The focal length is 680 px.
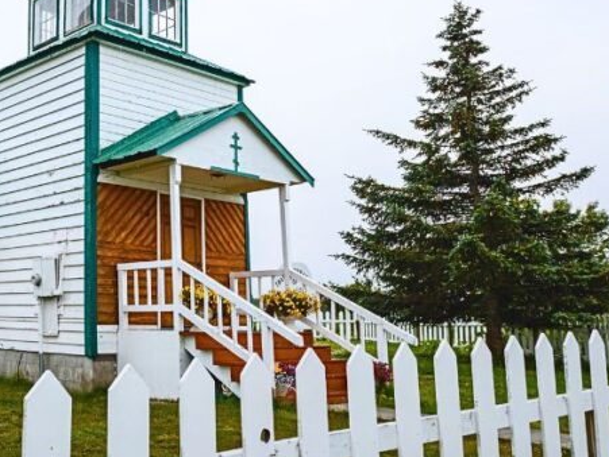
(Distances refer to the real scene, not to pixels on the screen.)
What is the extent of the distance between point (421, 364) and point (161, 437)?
38.6 ft

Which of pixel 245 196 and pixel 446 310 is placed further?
pixel 446 310

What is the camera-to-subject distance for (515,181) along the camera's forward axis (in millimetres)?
20040

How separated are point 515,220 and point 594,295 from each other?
2448 mm

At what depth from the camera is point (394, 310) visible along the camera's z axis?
1945 cm

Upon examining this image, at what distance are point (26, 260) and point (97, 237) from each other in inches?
68.4

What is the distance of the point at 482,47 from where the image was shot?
1976 centimetres

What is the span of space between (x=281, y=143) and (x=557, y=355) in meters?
13.6

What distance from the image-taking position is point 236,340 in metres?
9.70

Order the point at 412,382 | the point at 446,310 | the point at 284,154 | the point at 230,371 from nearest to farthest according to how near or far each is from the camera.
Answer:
the point at 412,382 → the point at 230,371 → the point at 284,154 → the point at 446,310

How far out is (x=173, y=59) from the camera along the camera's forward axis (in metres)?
11.9

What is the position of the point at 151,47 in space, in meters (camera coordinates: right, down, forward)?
(-2.67, -3.19, 11.47)

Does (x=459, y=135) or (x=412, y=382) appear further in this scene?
(x=459, y=135)

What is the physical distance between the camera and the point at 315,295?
11.0 meters

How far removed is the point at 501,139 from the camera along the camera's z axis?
19694mm

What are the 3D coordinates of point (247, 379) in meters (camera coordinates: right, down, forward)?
(-0.20, 0.51, 2.36)

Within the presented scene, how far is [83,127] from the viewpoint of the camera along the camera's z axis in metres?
10.6

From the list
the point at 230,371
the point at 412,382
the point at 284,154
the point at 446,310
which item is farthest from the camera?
the point at 446,310

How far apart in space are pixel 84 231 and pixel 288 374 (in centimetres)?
389

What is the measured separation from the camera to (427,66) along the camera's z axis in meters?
20.2

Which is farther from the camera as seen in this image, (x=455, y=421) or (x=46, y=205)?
(x=46, y=205)

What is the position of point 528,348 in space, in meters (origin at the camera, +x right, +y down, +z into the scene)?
(6.18, 3.36, 21.48)

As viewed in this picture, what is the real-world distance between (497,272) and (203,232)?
768 cm
